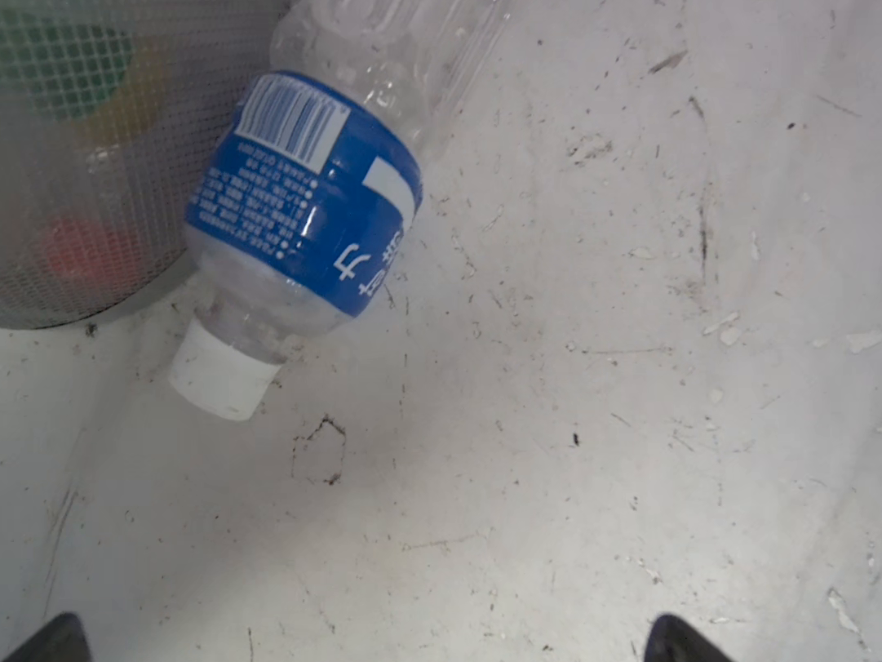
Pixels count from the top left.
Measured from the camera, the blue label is 144 mm away.
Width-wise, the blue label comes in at 56 mm.
